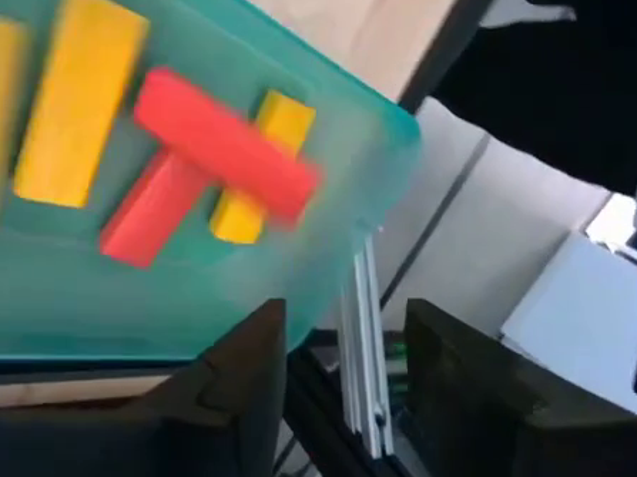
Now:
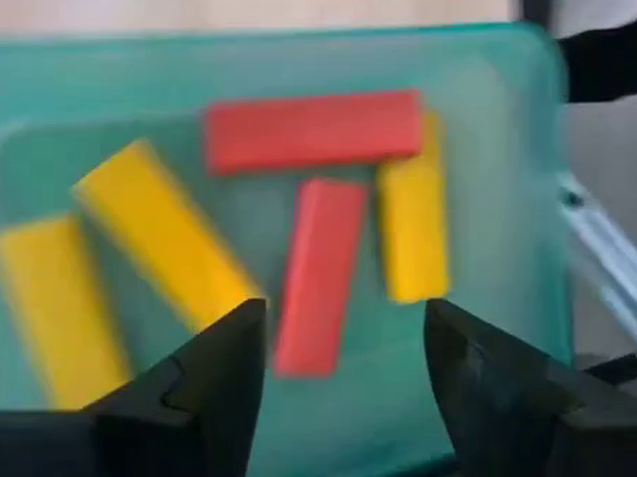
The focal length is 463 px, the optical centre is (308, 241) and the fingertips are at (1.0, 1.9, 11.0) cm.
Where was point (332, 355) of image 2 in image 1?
[149, 257]
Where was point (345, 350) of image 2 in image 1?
[157, 254]
